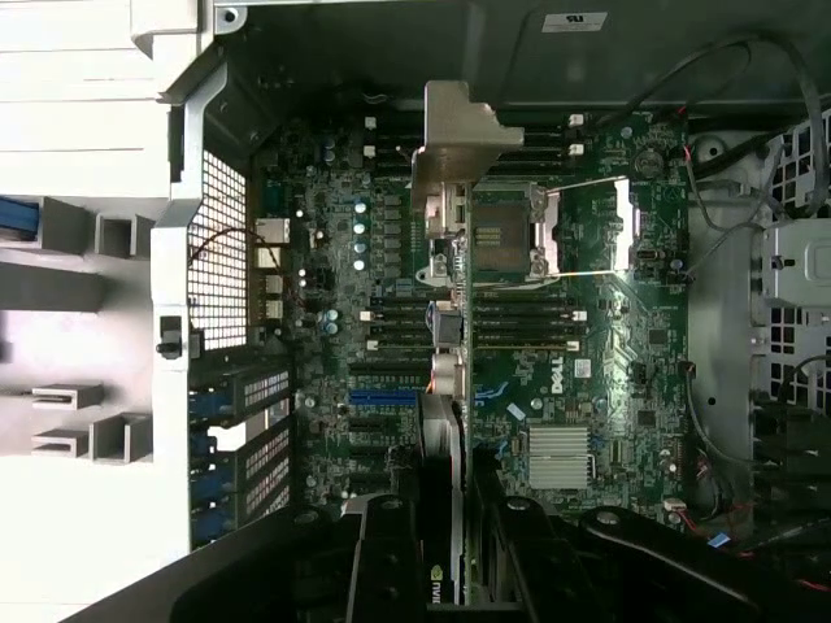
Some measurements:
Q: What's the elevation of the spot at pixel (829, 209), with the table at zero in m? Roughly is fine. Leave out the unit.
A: 0.05
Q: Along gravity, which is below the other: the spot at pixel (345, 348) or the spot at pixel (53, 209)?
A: spot at pixel (345, 348)
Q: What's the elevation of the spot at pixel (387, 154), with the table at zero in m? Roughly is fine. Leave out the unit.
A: 0.02
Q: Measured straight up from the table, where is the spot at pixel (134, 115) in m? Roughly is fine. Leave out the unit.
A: 0.00
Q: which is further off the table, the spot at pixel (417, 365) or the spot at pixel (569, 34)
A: spot at pixel (569, 34)
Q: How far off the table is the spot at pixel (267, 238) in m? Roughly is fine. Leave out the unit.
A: 0.05
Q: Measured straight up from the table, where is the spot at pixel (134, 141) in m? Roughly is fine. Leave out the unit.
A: 0.00
